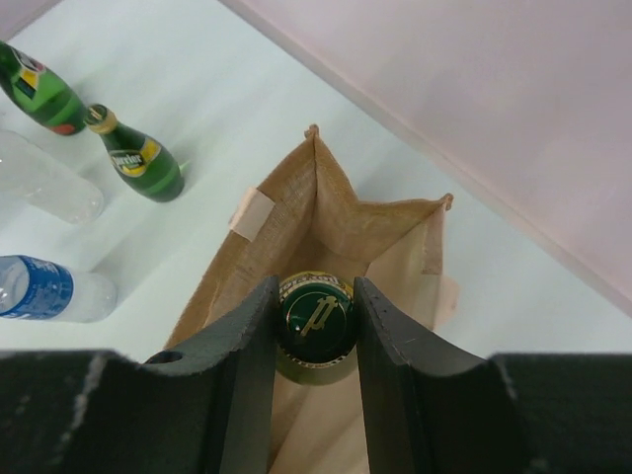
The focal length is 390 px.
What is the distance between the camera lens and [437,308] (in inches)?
11.01

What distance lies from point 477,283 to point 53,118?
24.88 inches

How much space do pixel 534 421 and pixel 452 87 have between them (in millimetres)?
502

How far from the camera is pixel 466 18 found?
1.252 ft

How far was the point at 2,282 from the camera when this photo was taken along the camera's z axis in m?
0.351

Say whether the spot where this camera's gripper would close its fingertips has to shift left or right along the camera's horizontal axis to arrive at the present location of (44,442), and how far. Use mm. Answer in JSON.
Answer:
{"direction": "left", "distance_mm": 20}

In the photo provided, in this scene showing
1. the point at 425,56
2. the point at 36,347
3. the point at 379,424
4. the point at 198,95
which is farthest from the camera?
the point at 198,95

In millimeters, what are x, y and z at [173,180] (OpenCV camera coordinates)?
(-199, -80, 519)

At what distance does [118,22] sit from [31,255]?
40.2 cm

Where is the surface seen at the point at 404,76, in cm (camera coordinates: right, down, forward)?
(11.2, -21.8, 51.5)

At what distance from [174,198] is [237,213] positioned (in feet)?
0.999

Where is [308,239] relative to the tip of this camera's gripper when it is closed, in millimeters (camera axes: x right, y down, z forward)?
(-15, -17, 375)

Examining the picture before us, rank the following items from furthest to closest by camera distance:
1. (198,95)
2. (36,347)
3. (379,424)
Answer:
(198,95)
(36,347)
(379,424)

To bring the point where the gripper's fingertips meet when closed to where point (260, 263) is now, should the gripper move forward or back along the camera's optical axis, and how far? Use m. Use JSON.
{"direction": "forward", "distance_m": 0.193}

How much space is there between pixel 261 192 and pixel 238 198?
0.270 metres

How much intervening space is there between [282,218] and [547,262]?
1.339 ft

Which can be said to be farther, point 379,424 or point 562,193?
point 562,193

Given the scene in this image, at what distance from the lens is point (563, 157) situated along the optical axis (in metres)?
0.433

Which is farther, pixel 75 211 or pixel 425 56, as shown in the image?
pixel 75 211

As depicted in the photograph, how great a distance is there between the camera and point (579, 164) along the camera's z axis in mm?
424

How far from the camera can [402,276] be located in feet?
1.179

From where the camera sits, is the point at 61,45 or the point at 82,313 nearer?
the point at 82,313

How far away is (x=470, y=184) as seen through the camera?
0.580 meters

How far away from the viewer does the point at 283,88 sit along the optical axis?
1.988 feet

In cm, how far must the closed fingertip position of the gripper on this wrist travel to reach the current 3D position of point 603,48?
33.8

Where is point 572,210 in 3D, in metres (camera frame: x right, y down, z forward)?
(0.321, -0.037, 0.487)

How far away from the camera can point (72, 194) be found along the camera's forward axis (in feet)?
1.602
